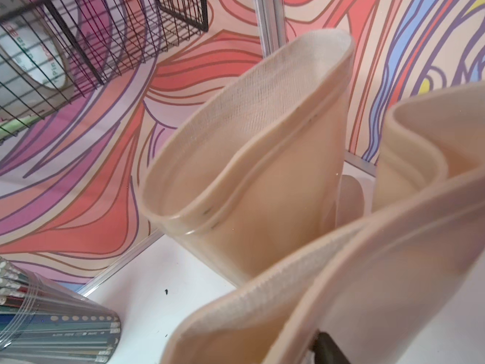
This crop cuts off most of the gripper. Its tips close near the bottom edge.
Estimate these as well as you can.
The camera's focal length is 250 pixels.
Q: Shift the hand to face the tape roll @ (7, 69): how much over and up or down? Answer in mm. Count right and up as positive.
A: (-194, 92)
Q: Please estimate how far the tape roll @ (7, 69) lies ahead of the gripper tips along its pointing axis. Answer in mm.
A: 150
